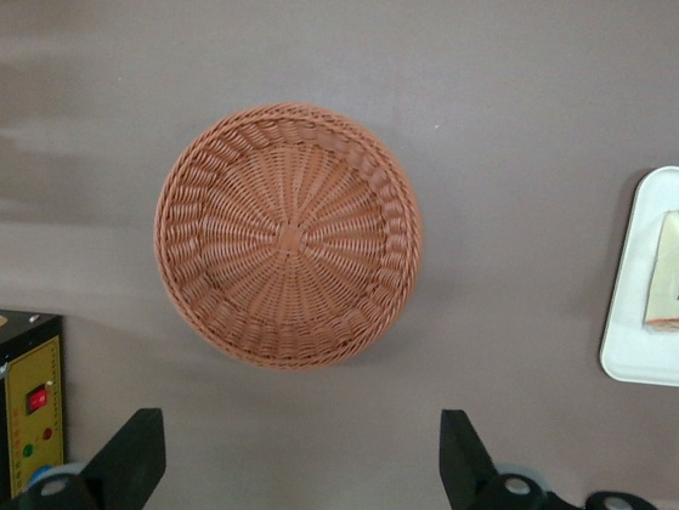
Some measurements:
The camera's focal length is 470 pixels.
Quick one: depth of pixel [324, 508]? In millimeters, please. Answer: Maybe 624 mm.
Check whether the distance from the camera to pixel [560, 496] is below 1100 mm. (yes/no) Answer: Yes
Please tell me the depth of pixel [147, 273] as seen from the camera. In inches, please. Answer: 22.7 in or so.
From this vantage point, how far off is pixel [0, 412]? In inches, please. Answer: It's about 19.1 in away.
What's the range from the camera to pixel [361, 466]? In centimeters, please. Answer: 61.4 cm, roughly.
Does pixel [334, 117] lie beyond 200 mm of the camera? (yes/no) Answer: Yes
